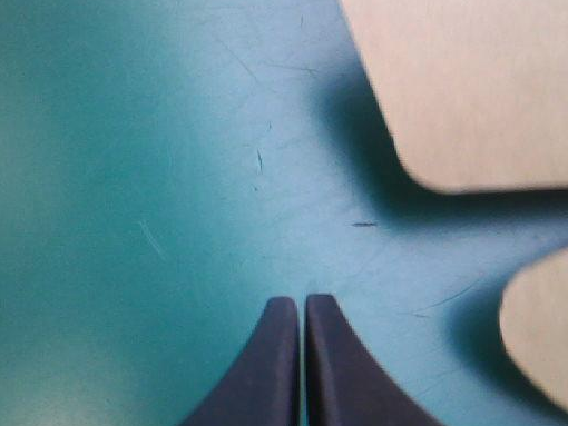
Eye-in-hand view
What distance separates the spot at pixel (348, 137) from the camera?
22.8 centimeters
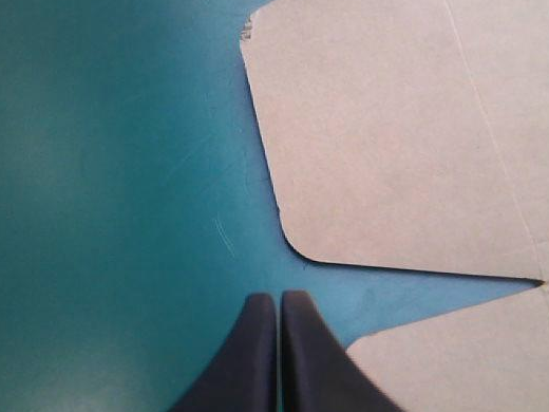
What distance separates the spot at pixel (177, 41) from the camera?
25.6 centimeters
